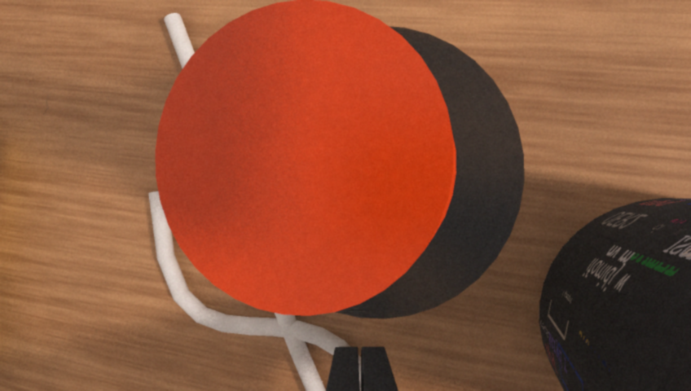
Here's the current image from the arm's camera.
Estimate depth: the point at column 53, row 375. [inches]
~8.0 in
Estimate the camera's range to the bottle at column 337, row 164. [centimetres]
~4.4 cm
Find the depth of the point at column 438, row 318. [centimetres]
~16.3 cm
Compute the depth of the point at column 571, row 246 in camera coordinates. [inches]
~5.5 in
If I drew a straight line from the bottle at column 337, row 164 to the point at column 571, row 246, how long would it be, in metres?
~0.119 m
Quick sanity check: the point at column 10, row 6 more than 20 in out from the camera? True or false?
False
